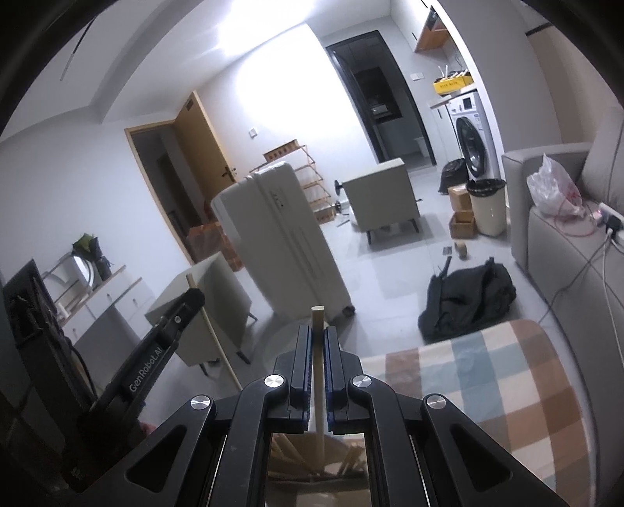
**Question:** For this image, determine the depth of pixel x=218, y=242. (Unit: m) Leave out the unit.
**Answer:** 2.29

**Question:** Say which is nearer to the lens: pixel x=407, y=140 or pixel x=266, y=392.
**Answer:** pixel x=266, y=392

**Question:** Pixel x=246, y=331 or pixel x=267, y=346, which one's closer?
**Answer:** pixel x=267, y=346

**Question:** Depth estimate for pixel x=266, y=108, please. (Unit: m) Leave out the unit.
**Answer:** 2.21

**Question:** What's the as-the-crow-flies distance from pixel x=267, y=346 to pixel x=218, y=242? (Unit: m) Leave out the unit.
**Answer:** 1.74

